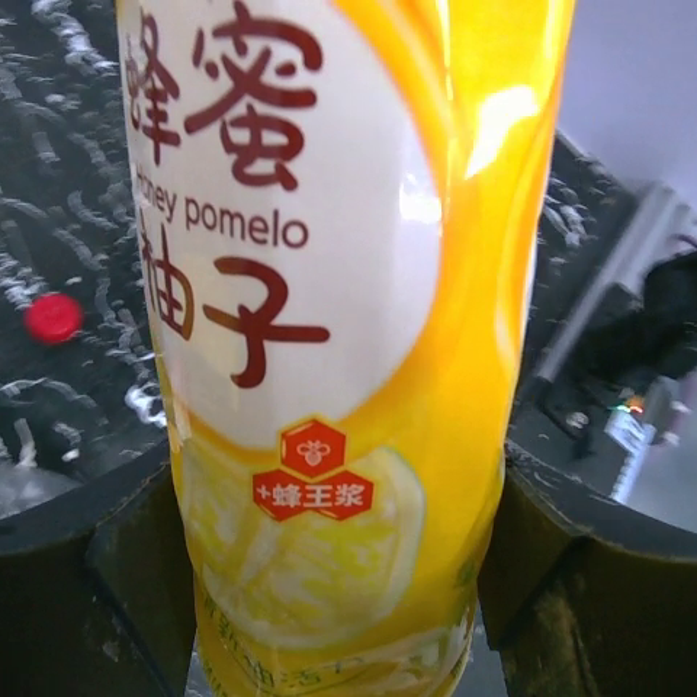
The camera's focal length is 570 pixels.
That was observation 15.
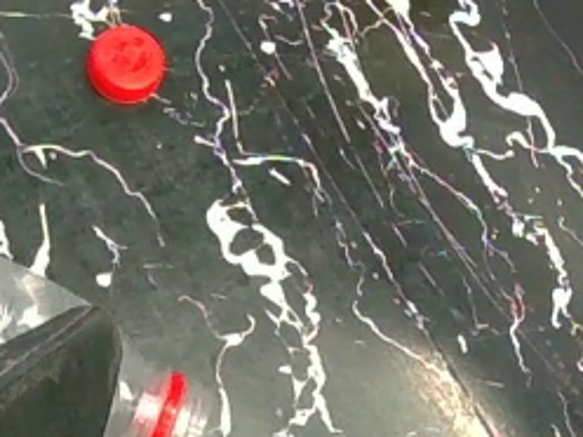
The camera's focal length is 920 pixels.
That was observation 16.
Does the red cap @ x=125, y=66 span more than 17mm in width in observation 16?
Yep
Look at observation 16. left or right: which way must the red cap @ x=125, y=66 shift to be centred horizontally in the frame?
Right
